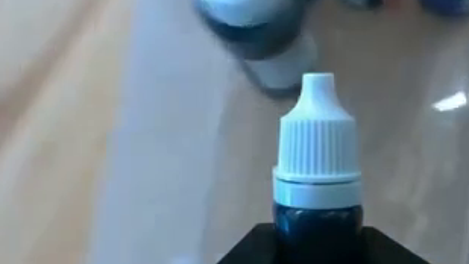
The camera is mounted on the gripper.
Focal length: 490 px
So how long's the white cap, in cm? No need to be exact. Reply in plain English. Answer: It's about 3 cm long.
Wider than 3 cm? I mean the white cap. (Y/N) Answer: N
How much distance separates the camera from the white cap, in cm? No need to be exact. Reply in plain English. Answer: Close to 9 cm.
